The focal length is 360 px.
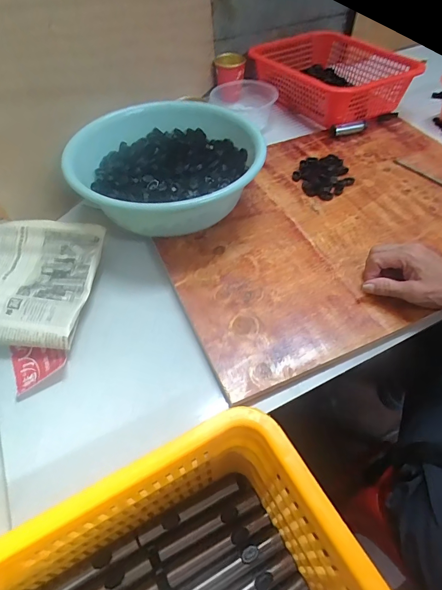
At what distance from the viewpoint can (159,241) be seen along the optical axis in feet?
1.818

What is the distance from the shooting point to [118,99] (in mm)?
671

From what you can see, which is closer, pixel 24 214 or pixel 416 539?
pixel 416 539

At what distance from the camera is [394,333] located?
17.82 inches

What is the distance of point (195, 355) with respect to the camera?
0.457m

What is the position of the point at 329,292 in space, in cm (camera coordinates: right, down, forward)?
(15.0, -0.4, 49.2)

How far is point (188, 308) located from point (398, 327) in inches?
10.78

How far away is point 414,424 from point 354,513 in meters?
0.233

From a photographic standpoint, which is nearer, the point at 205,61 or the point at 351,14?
the point at 205,61

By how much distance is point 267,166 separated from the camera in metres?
0.673

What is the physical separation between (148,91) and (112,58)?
4.64 inches

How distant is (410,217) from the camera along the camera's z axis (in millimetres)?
579

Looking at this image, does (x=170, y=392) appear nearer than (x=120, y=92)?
Yes

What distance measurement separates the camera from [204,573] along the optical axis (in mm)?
424

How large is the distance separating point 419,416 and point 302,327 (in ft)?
0.831

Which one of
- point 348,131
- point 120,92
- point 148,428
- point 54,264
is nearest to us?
point 148,428

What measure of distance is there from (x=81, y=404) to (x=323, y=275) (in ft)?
1.190

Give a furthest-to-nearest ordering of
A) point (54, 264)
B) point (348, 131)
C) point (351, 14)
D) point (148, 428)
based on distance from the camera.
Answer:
point (351, 14) > point (348, 131) > point (54, 264) > point (148, 428)

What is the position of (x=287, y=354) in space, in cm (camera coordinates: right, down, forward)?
(8.0, 7.2, 43.4)

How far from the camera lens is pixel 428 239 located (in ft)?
1.784

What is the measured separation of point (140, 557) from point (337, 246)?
49.1 centimetres

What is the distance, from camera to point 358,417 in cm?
101.4

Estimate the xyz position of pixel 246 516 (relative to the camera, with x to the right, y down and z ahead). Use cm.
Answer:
(3.2, 28.6, 46.1)
